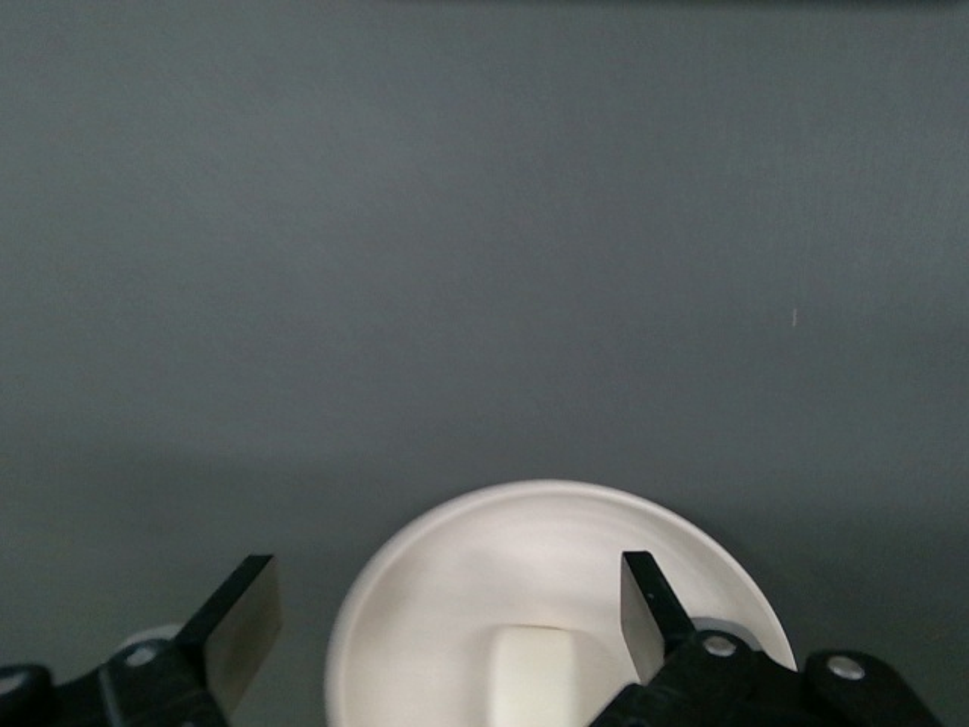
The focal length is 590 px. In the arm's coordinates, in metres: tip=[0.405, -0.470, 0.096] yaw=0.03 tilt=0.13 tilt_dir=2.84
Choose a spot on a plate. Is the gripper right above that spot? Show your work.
Plate: at (441, 582)
Spot straight below the gripper: (490, 505)
Offset right in the picture ≈ -0.023 m
Offset up in the picture ≈ -0.036 m
Picture right, in the arm's axes = (cos(yaw), sin(yaw)) = (cos(0.03), sin(0.03)) = (1.000, 0.030)
Picture up, in the arm's axes = (-sin(yaw), cos(yaw)) = (-0.030, 1.000)
Move = offset right × picture right + offset up × picture up = -0.023 × (1.000, 0.030) + (-0.036) × (-0.030, 1.000) = (-0.022, -0.037) m
New position = tip + move = (0.405, -0.470) + (-0.022, -0.037) = (0.383, -0.507) m
Distance to move = √((-0.022)² + (-0.037)²) = 0.043 m
Lined up (within 0.02 m)? 0.043 ≥ 0.02, so no
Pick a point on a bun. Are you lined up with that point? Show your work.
Bun: at (538, 676)
Spot straight below the gripper: (490, 505)
Offset right in the picture ≈ 0.019 m
Offset up in the picture ≈ -0.082 m
Picture right, in the arm's axes = (cos(yaw), sin(yaw)) = (cos(0.03), sin(0.03)) = (1.000, 0.030)
Picture up, in the arm's axes = (-sin(yaw), cos(yaw)) = (-0.030, 1.000)
Move = offset right × picture right + offset up × picture up = 0.019 × (1.000, 0.030) + (-0.082) × (-0.030, 1.000) = (0.021, -0.081) m
New position = tip + move = (0.405, -0.470) + (0.021, -0.081) = (0.426, -0.551) m
Distance to move = √(0.021² + (-0.081)²) = 0.084 m
Lined up (within 0.02 m)? 0.084 ≥ 0.02, so no
